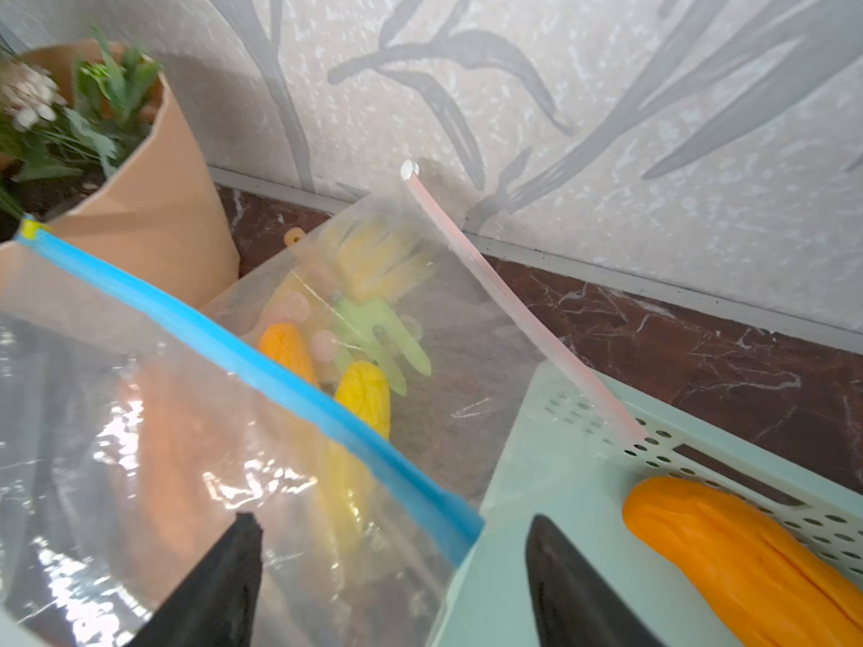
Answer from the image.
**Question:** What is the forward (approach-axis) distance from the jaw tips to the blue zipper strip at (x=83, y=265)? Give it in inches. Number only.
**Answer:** 4

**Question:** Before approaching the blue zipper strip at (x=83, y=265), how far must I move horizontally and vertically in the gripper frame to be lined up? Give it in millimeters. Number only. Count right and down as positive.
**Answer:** (-139, -22)

